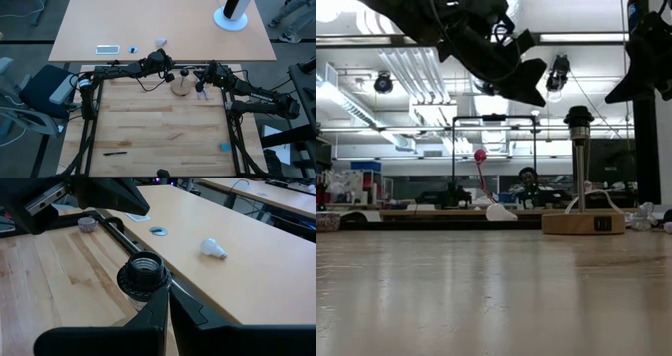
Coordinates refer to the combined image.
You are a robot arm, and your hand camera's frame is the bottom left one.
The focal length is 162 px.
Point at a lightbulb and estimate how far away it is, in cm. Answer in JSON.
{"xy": [212, 248], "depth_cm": 54.9}
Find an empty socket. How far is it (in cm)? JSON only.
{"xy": [143, 273], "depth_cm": 14.3}
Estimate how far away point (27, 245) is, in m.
0.502
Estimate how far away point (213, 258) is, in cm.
55.3
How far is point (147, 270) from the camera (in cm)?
14.4
